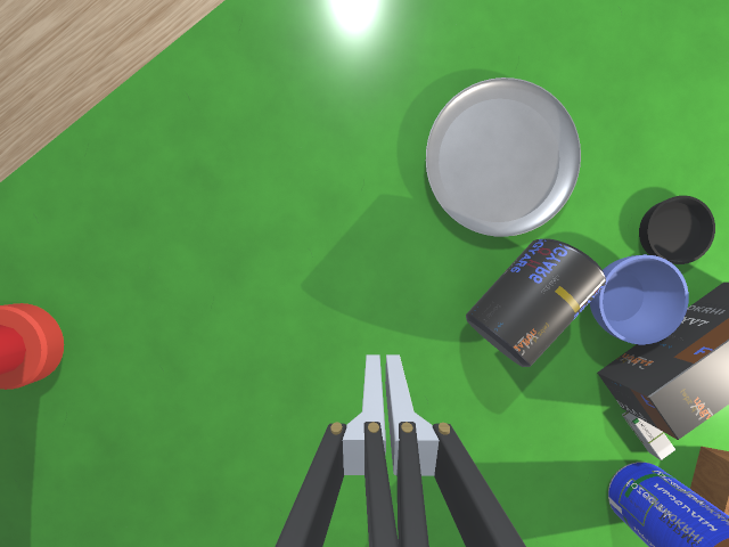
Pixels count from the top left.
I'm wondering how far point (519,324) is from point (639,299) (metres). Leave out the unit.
0.186
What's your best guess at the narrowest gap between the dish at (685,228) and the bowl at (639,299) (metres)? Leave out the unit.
0.014
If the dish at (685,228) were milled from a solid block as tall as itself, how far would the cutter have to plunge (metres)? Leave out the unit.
0.010
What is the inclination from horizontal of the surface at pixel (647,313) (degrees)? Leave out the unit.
44
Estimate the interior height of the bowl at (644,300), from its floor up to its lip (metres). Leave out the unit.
0.028
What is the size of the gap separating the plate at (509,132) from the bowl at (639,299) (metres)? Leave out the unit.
0.076
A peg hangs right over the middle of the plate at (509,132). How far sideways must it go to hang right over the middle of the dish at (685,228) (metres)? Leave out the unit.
0.210
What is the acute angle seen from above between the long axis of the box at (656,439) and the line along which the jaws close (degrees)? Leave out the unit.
53
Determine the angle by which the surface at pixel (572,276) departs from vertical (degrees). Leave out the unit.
79
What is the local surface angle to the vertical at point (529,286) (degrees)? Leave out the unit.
47
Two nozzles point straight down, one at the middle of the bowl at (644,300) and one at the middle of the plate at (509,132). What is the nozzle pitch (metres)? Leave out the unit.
0.203
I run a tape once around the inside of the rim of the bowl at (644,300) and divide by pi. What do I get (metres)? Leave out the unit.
0.086
